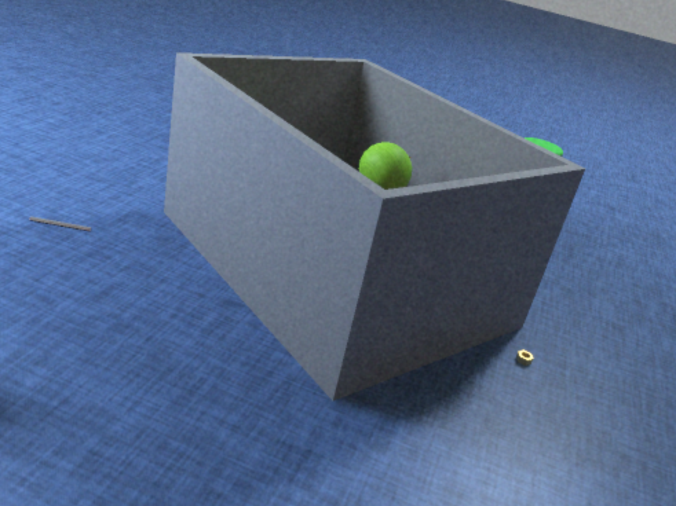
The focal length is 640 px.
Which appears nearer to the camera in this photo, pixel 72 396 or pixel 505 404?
pixel 72 396

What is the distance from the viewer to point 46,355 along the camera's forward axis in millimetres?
607

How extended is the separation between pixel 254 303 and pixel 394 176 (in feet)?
0.754

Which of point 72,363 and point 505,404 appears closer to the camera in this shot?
point 72,363

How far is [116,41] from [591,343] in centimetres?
131.8

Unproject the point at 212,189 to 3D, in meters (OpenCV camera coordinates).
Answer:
(-0.147, -0.075, 0.755)

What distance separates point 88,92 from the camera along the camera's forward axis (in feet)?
4.023

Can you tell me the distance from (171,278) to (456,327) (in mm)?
331

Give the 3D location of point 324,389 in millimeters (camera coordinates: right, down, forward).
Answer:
(-13, 134, 634)

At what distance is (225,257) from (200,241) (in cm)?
6.4

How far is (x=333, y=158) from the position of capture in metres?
0.573

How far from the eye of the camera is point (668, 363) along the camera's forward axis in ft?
2.606

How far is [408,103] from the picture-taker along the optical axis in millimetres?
877

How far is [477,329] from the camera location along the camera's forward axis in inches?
28.76

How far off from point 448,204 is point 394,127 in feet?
1.178

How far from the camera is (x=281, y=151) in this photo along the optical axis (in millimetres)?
626

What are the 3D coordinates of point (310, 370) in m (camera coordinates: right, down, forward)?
(-0.027, 0.118, 0.648)

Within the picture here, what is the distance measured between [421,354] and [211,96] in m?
0.369

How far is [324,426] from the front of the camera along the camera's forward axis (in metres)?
0.594

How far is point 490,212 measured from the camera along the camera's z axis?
624 millimetres
